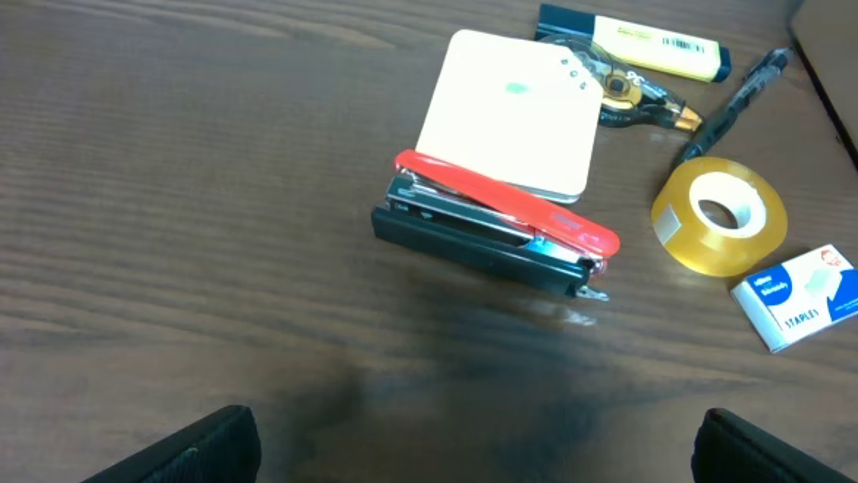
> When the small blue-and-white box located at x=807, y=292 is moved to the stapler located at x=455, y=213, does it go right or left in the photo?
left
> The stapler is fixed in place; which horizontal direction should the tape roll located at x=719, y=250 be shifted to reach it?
left
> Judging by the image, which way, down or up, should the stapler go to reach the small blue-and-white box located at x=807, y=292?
down
